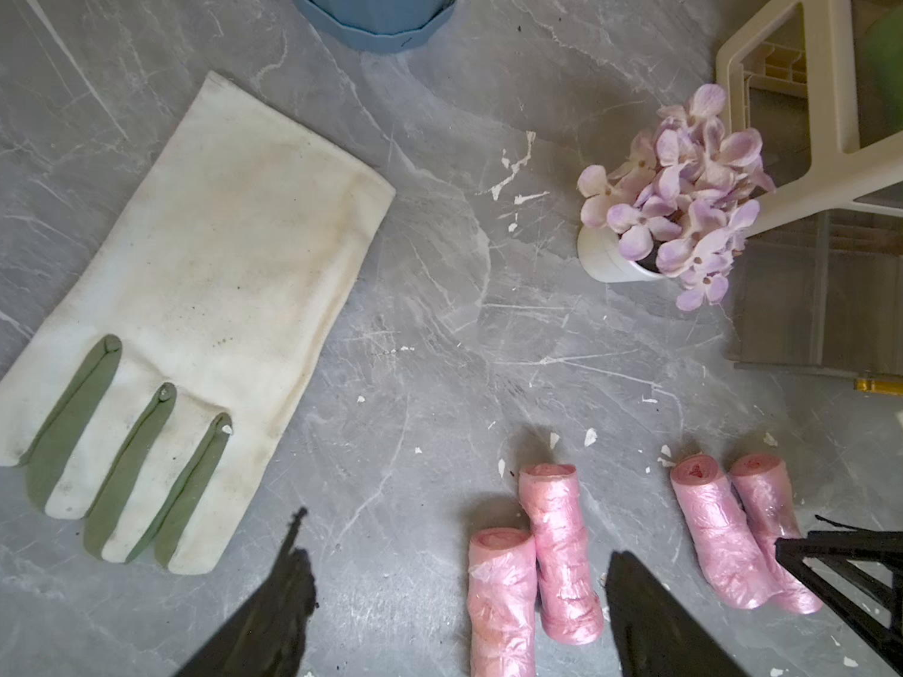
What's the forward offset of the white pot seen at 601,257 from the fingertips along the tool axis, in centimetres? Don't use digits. Twenty-one centimetres.
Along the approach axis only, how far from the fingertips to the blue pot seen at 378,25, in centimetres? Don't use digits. Twenty-five centimetres.
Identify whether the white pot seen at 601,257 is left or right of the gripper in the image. Right.
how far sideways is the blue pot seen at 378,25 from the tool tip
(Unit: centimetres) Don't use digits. Five centimetres to the left.
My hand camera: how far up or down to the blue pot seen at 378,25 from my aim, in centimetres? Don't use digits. Fourteen centimetres up.
